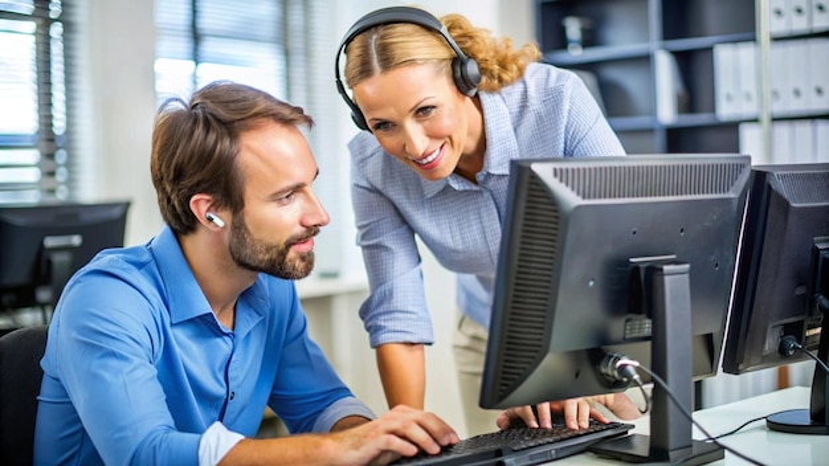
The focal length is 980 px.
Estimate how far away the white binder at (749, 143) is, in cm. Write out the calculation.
Endpoints: (749, 122), (752, 164)
Real size ≈ 18.1 cm
Size in the image = √((752 − 749)² + (164 − 122)²) = 42 px
Distance from the camera = focal length × real size ÷ size in the image = 980 × 18.1 ÷ 42 = 422.3 cm
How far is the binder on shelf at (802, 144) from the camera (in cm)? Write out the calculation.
Endpoints: (802, 120), (803, 162)
Real size ≈ 17.7 cm
Size in the image = √((803 − 802)² + (162 − 120)²) = 42 px
Distance from the camera = focal length × real size ÷ size in the image = 980 × 17.7 ÷ 42 = 413.0 cm
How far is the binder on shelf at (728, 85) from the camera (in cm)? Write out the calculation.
Endpoints: (725, 44), (728, 117)
Real size ≈ 31.6 cm
Size in the image = √((728 − 725)² + (117 − 44)²) = 73 px
Distance from the camera = focal length × real size ÷ size in the image = 980 × 31.6 ÷ 73 = 424.2 cm
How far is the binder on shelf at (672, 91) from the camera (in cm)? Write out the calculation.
Endpoints: (666, 50), (671, 123)
Real size ≈ 33.8 cm
Size in the image = √((671 − 666)² + (123 − 50)²) = 73 px
Distance from the camera = focal length × real size ÷ size in the image = 980 × 33.8 ÷ 73 = 453.8 cm
